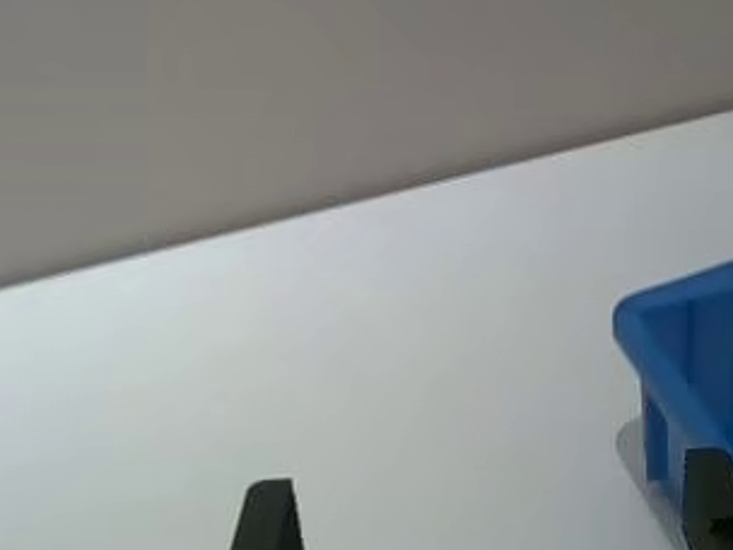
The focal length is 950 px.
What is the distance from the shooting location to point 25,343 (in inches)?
18.75

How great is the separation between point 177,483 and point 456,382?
120 mm

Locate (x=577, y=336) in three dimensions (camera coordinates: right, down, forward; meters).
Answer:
(0.094, 0.027, 0.422)

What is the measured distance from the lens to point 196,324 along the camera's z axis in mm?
469

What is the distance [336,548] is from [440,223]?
202 mm

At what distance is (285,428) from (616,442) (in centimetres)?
13.5

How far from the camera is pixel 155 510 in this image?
1.258ft

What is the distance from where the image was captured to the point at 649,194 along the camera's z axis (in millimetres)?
499

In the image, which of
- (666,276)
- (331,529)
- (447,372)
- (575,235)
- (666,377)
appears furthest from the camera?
(575,235)

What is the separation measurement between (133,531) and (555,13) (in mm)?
334

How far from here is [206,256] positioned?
1.687 feet

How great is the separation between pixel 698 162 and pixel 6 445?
1.223ft

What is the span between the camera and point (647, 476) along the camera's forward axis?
35.0cm

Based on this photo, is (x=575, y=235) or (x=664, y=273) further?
(x=575, y=235)

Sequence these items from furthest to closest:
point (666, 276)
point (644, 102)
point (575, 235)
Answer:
point (644, 102)
point (575, 235)
point (666, 276)

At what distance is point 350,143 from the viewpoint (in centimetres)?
52.8

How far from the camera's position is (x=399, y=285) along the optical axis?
1.541ft

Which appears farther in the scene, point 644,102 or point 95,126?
point 644,102

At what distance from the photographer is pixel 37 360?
0.47 m

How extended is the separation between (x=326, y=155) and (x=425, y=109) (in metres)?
0.06

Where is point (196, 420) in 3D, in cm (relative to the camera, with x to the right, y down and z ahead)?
(-7.1, 6.1, 41.9)

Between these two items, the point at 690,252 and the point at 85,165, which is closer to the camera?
the point at 690,252

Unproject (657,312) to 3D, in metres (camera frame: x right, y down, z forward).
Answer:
(0.099, 0.013, 0.319)
